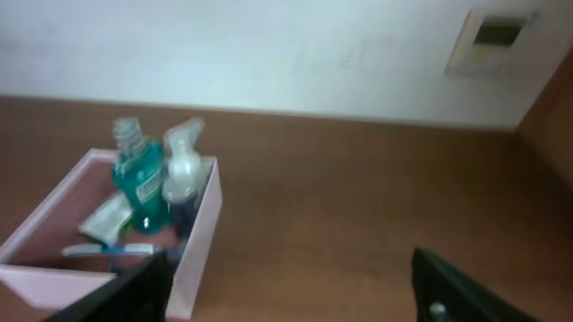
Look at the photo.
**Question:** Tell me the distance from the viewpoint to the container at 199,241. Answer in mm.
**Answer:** I'd say 360 millimeters.

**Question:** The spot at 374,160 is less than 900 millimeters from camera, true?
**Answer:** Yes

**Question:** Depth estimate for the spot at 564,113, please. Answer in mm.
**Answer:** I'd estimate 600 millimeters.

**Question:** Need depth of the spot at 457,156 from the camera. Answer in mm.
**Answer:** 615 millimeters.

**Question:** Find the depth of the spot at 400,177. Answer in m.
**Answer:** The spot at 400,177 sits about 0.557 meters away.

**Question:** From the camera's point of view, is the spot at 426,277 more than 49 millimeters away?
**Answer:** Yes

